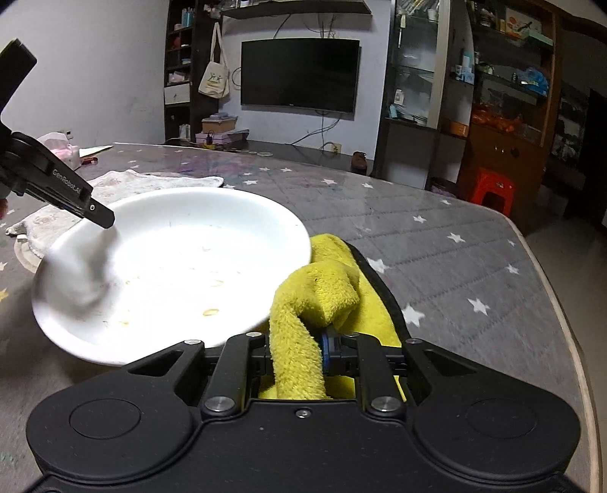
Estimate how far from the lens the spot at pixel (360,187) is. 45 cm.
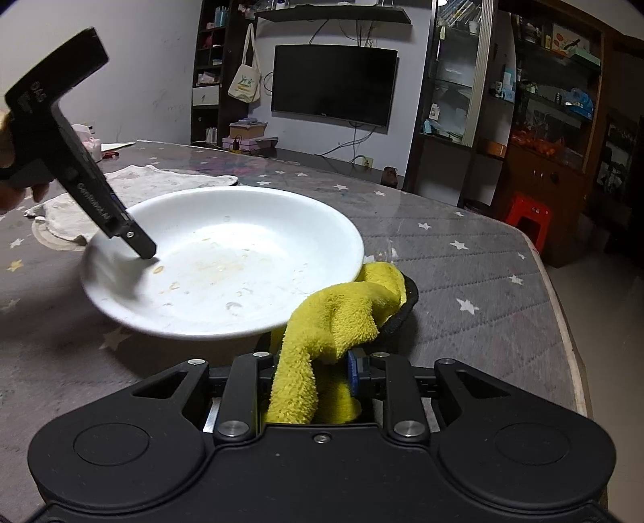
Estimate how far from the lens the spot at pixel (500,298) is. 26 cm.
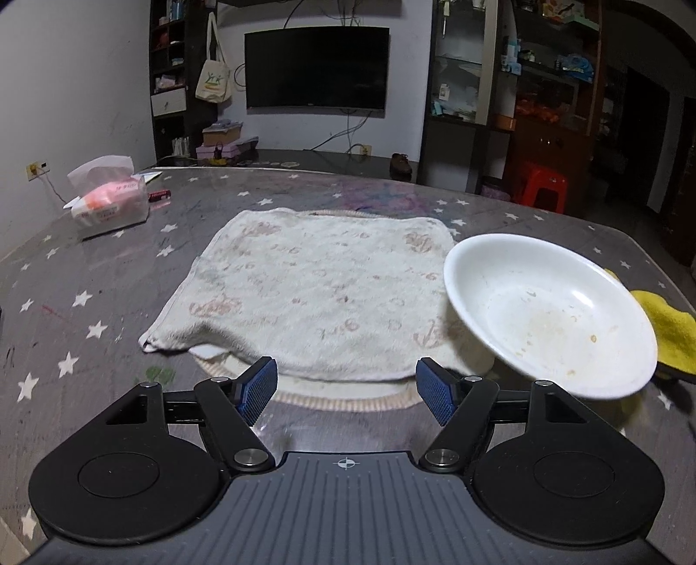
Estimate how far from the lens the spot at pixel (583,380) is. 21 cm.
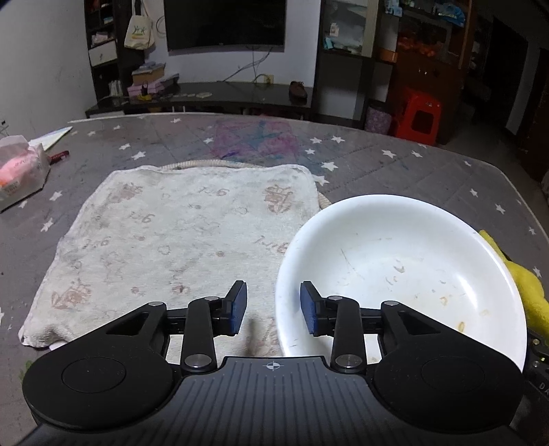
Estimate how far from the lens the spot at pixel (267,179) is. 31 cm.
